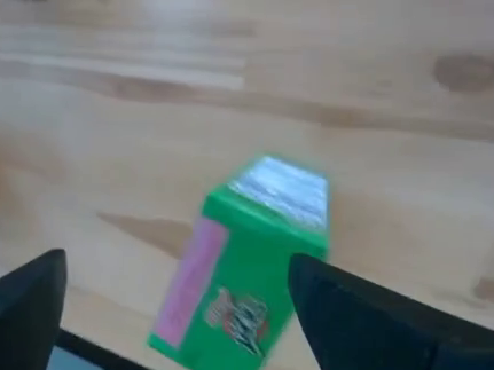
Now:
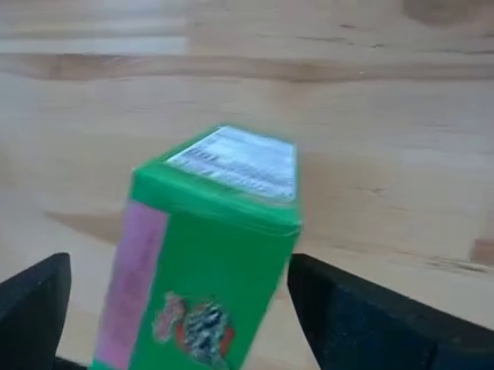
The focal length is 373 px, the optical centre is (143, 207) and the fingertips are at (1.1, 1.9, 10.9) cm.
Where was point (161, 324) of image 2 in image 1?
[212, 312]
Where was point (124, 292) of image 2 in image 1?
[185, 285]
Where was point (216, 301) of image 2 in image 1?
[257, 298]
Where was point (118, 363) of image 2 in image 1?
[172, 340]
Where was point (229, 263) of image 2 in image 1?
[273, 266]
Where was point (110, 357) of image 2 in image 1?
[166, 335]
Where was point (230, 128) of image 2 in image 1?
[274, 160]
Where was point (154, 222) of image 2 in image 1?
[217, 234]
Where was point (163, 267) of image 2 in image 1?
[220, 268]
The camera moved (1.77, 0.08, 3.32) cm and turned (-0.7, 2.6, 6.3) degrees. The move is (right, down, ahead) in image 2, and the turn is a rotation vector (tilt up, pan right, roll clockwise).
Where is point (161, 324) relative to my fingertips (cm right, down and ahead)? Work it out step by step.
In image 1: (212, 312)
Lens distortion: small
Corrected for the turn = (212, 312) rotated by (0.7, -2.6, -6.3) degrees = (205, 299)
Disparity in x = 205 − 161 = 44 px
Pixels from centre = 205 − 143 = 62 px
Depth = (focal length × move right − pixels from centre × move ahead) ÷ disparity = (373 × 1.77 − 62 × 3.32) ÷ 44 = (660.21 − 205.84) ÷ 44 = 454.37 ÷ 44 = 10.3 cm
Right of the camera = (x − centre x) × depth ÷ focal length = (161 − 143) × 10.3 ÷ 373 = 0.5 cm
Down from the camera = (y − centre y) × depth ÷ focal length = (324 − 207) × 10.3 ÷ 373 = 3.2 cm
Offset = (right, down, depth) − fingertips = (0.5, 3.2, 10.3) − (1.1, 1.9, 10.9) = (-0.6, 1.3, -0.6) cm
Between the fingers? maybe
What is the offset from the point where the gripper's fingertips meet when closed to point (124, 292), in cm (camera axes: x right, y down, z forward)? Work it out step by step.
In image 1: (185, 285)
Lens distortion: small
Corrected for the turn = (185, 285) rotated by (0.7, -2.6, -6.3) degrees = (176, 276)
Disparity in x = 176 − 124 = 52 px
Pixels from centre = 176 − 143 = 33 px
Depth = (focal length × move right − pixels from centre × move ahead) ÷ disparity = (373 × 1.77 − 33 × 3.32) ÷ 52 = (660.21 − 109.56) ÷ 52 = 550.65 ÷ 52 = 10.6 cm
Right of the camera = (x − centre x) × depth ÷ focal length = (124 − 143) × 10.6 ÷ 373 = -0.5 cm
Down from the camera = (y − centre y) × depth ÷ focal length = (292 − 207) × 10.6 ÷ 373 = 2.4 cm
Offset = (right, down, depth) − fingertips = (-0.5, 2.4, 10.6) − (1.1, 1.9, 10.9) = (-1.6, 0.5, -0.3) cm
Between the fingers? yes
